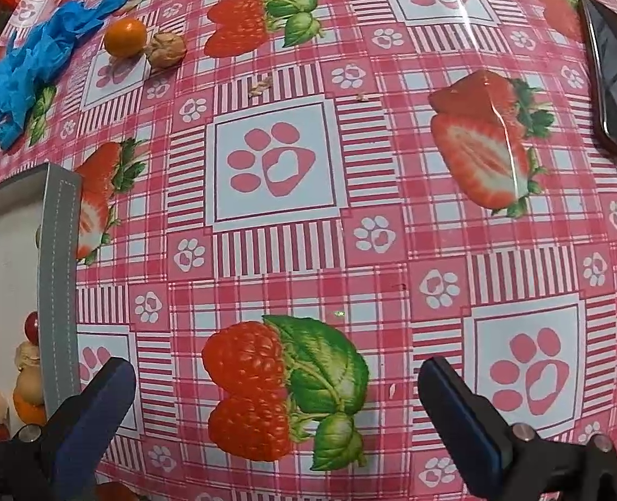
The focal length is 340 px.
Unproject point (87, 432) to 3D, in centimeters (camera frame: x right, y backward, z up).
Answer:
(-5.6, -6.3, -4.7)

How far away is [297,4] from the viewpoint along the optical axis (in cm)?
19.1

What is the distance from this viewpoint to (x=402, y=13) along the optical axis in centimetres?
17.5

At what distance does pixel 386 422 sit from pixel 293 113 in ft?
0.551

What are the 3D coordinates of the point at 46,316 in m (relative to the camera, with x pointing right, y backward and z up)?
(-0.160, -0.159, -0.039)

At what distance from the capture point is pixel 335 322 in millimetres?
156

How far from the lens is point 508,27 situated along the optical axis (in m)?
0.160

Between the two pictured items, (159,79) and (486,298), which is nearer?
(486,298)

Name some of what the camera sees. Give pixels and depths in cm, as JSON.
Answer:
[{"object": "husk fruit", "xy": [167, 50], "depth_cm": 18.2}, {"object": "tray", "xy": [60, 274], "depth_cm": 17.5}]

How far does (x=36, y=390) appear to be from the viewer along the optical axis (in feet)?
0.466

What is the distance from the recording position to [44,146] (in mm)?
222

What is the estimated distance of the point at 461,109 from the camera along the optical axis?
0.159 m

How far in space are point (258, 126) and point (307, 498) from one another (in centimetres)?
20.6

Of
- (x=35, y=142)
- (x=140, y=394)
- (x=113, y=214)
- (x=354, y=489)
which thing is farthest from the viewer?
(x=35, y=142)

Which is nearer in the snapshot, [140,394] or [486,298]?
[486,298]

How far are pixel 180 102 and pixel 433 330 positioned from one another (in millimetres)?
201

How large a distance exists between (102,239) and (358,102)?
0.585ft

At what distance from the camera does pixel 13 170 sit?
0.754 ft
